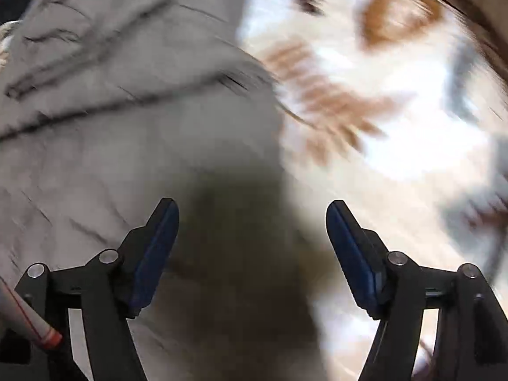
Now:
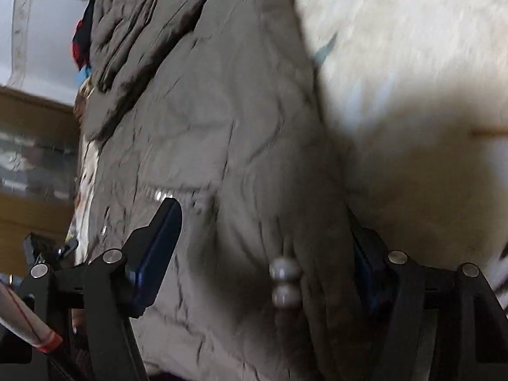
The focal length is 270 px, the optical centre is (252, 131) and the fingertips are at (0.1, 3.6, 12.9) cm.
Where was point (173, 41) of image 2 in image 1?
[120, 105]
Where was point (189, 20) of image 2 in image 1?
[150, 96]
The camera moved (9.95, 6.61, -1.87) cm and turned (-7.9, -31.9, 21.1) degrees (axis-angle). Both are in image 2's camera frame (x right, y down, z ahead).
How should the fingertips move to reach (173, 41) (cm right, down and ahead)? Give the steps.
Match in image 1: (120, 105)
Lens distortion: noticeable, but triangulation still works here
Corrected for the turn = (120, 105) rotated by (7.9, 31.9, -21.1) degrees = (269, 90)
Disparity in x = 269 − 173 = 96 px
Pixels from centre = 269 − 252 = 17 px
Depth = (focal length × move right − pixels from centre × move ahead) ÷ disparity = (270 × 9.95 − 17 × (-1.87)) ÷ 96 = (2686.5 − (-31.79)) ÷ 96 = 2718.29 ÷ 96 = 28.3 cm
Right of the camera ≈ -8.9 cm
Down from the camera ≈ -10.1 cm
Offset = (right, down, depth) − fingertips = (-8.9, -10.1, 28.3) − (0.1, 3.6, 12.9) = (-9.0, -13.7, 15.4) cm
Between the fingers? no
